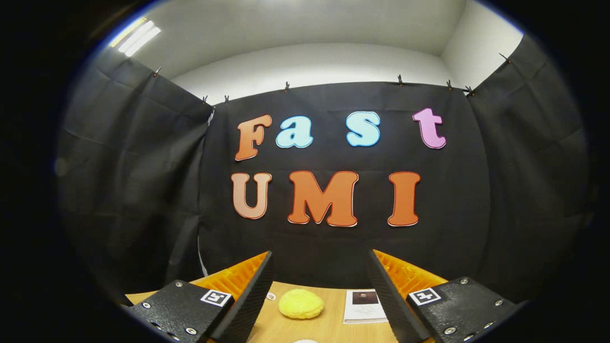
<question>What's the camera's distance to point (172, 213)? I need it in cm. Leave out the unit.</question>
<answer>95.9</answer>
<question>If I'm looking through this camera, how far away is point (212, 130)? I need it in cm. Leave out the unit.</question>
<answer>130.2</answer>
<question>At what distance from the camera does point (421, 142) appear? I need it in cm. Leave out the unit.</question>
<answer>80.7</answer>
